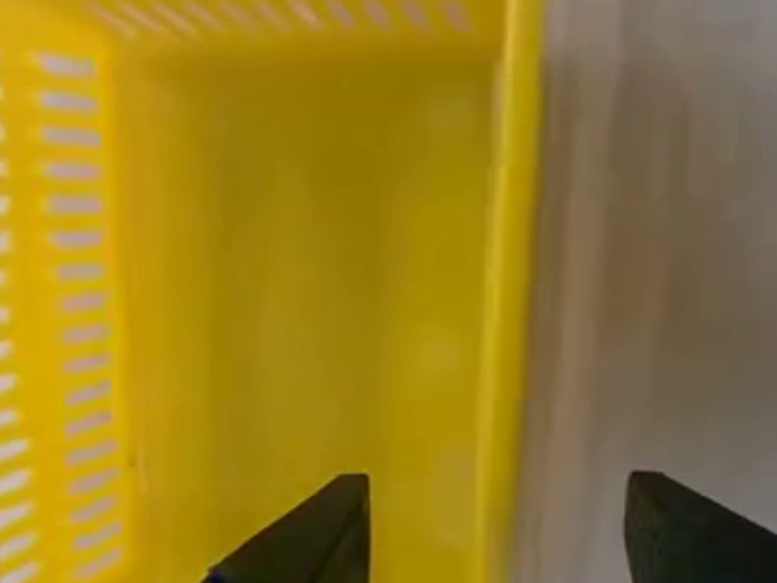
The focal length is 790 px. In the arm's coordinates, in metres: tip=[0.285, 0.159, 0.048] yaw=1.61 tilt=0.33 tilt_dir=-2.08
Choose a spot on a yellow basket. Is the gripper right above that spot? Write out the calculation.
Yellow basket: pixel (214, 298)
Where the gripper would land: (569, 416)
Offset right in the picture ≈ -0.083 m
Offset up in the picture ≈ 0.024 m
Picture right, in the arm's axes = (cos(yaw), sin(yaw)) = (cos(1.61), sin(1.61)) = (-0.039, 0.999)
Picture up, in the arm's axes = (-sin(yaw), cos(yaw)) = (-0.999, -0.039)
Move = offset right · picture right + offset up · picture up = -0.083 · (-0.039, 0.999) + 0.024 · (-0.999, -0.039) = (-0.021, -0.084) m
New position = tip + move = (0.285, 0.159) + (-0.021, -0.084) = (0.264, 0.075) m
Length of the move = √((-0.021)² + (-0.084)²) = 0.087 m
Lined up (within 0.02 m)? 0.087 ≥ 0.02, so no
